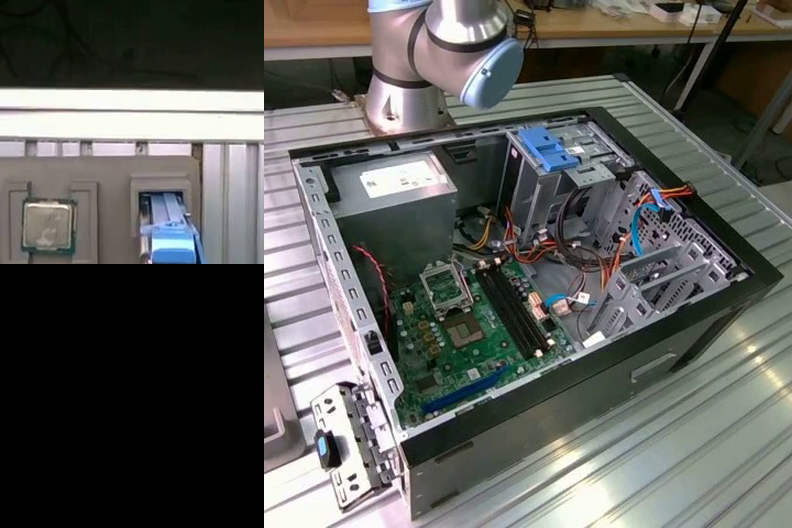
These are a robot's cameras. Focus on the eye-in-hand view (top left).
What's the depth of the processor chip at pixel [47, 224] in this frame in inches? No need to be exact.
around 12 in
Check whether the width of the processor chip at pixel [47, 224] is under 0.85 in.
no
